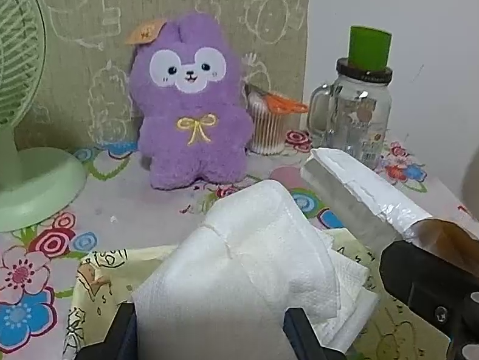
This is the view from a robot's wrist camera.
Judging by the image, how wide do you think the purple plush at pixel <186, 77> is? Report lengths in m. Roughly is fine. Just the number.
0.12

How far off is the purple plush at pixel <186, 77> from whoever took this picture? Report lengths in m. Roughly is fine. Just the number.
0.42

